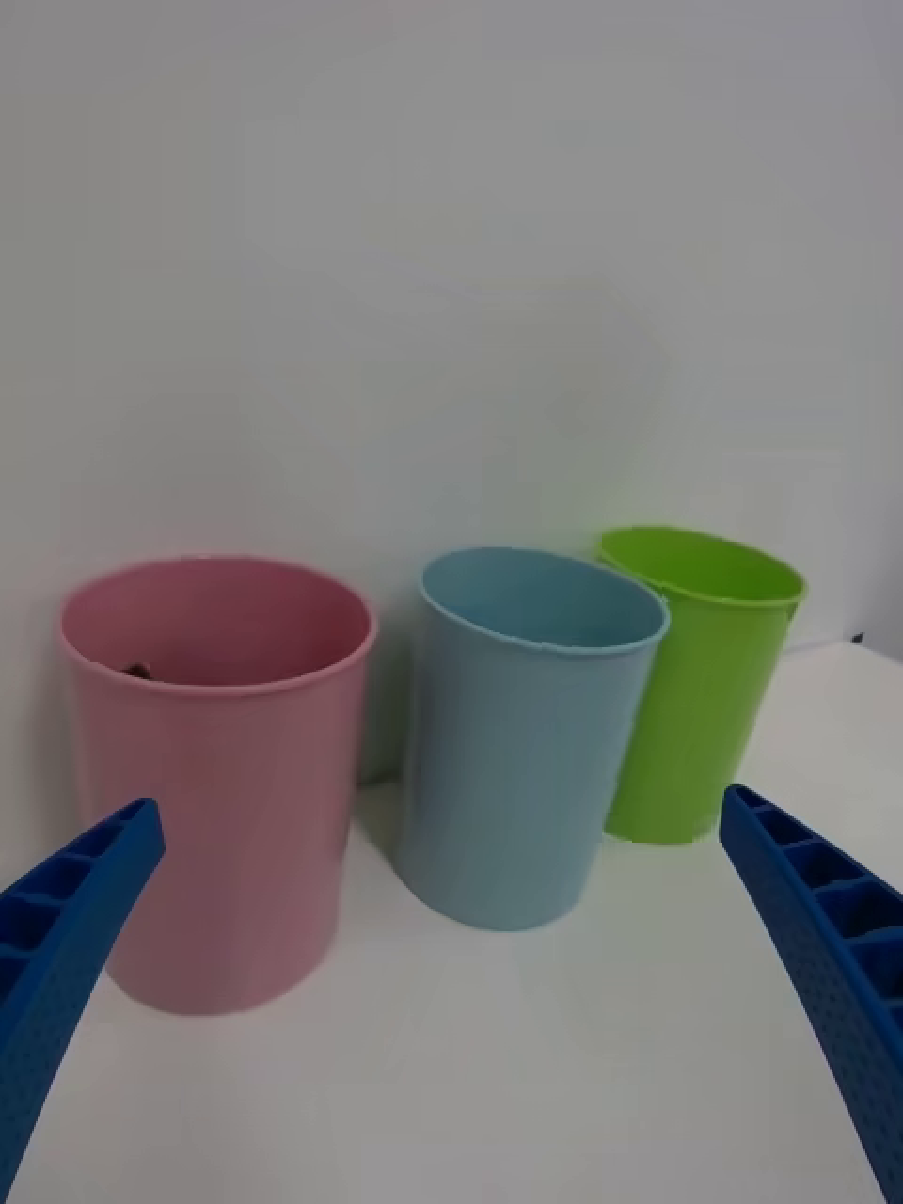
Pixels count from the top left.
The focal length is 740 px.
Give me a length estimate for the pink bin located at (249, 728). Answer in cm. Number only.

26.7

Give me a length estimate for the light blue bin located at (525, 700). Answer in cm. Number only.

26.5

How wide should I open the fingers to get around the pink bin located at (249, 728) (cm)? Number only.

14.3

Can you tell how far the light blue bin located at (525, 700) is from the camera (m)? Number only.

0.425

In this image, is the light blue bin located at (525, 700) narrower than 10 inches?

Yes.

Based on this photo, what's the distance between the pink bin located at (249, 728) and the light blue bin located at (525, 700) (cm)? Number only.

16.0

